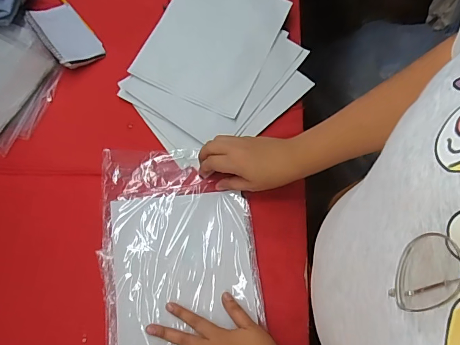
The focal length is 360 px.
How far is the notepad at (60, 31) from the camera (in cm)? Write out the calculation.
Endpoints: (26, 12), (104, 55)
Actual size ≈ 16.3 cm
Size in pixels = √((104 - 26)² + (55 - 12)²) = 89 px
Depth = focal length × actual size / size in pixels = 360 × 16.3 / 89 = 65.9 cm
